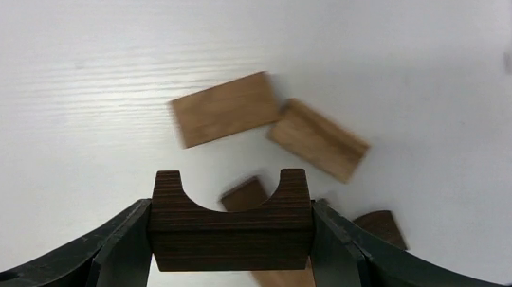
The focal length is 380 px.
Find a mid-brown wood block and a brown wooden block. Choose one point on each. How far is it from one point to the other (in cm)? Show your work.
Mid-brown wood block: at (269, 236), depth ≈ 13.2 cm
Brown wooden block: at (240, 105), depth ≈ 21.6 cm
Offset in the image plane ≈ 5.8 cm
Depth offset = 21.6 - 13.2 = 8.4 cm
Distance = √(offset in the image plane² + depth offset²) = √(5.8² + 8.4²) = 10.2 cm
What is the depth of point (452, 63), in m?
0.24
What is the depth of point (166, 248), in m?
0.14
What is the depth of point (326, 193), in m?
0.25
